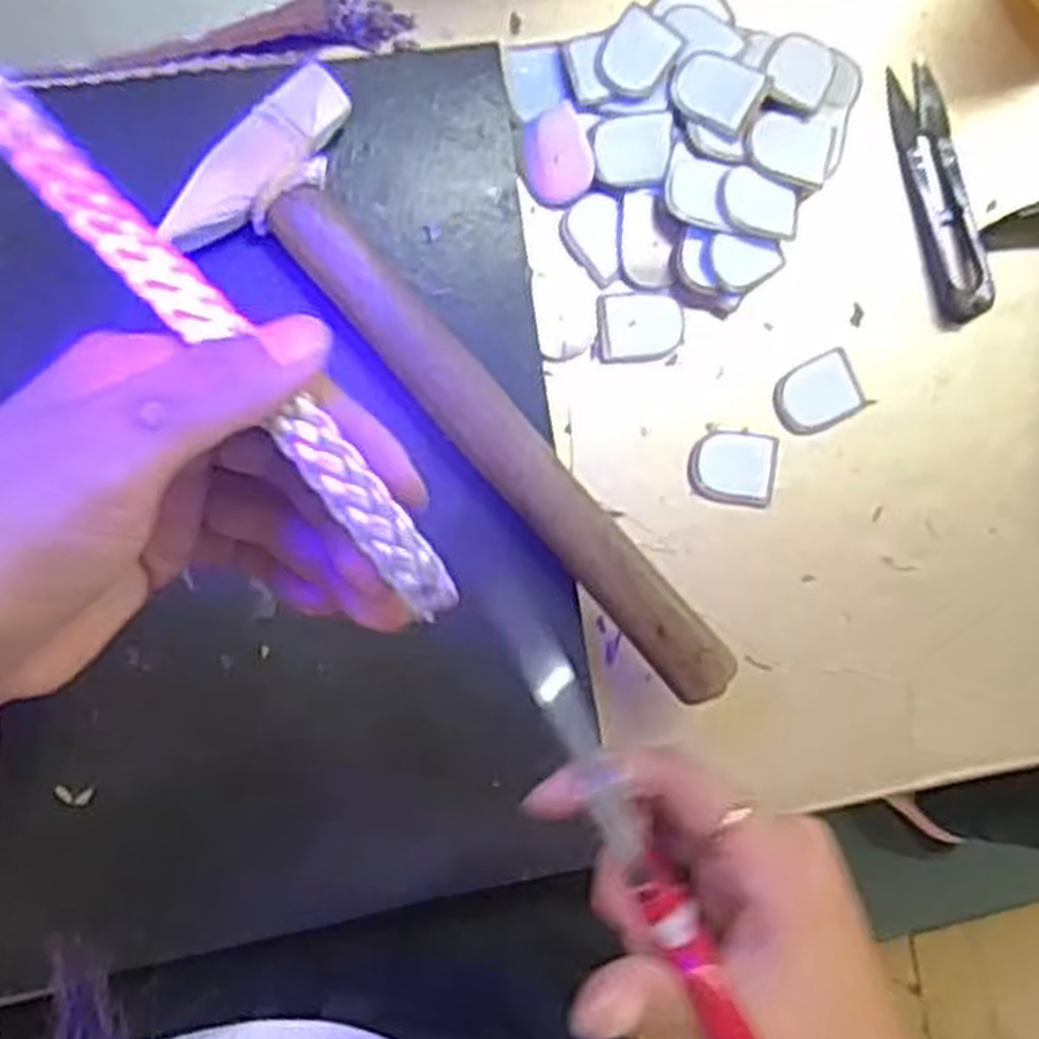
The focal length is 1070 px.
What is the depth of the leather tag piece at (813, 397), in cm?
41.5
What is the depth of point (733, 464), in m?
0.409
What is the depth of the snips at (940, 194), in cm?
41.7
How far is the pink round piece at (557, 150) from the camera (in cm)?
40.0
